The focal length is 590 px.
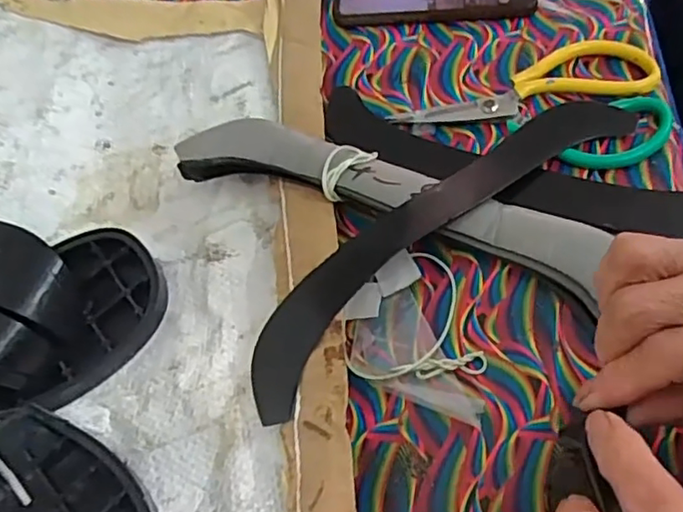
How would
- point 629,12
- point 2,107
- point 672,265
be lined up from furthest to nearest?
point 2,107 > point 629,12 > point 672,265

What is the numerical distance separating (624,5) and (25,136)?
45.6 centimetres

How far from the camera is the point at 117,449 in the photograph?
356 millimetres

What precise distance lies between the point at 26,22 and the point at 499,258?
1.437 feet

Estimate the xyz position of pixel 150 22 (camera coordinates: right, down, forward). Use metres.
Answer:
(-0.154, -0.195, 0.523)

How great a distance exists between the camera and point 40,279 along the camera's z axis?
372mm

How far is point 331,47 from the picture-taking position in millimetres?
477

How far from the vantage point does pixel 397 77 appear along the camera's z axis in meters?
0.45

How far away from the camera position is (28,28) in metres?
0.53

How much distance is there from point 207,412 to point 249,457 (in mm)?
37

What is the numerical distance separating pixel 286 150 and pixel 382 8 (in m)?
0.16

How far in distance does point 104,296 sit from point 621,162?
33.6 centimetres

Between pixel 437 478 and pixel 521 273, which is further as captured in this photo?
pixel 521 273

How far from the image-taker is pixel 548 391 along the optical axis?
0.31 m

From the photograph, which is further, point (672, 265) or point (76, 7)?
point (76, 7)

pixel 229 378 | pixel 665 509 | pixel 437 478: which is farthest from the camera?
pixel 229 378

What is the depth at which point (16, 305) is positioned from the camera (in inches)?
14.26

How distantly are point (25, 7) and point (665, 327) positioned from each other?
1.824 ft

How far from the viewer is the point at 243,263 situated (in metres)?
0.39

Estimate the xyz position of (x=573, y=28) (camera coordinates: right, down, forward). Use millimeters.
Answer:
(182, -179, 433)

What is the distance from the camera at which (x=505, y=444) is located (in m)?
0.30

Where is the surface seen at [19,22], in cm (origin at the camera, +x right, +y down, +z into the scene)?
(-25.6, -19.2, 53.3)

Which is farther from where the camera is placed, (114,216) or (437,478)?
(114,216)
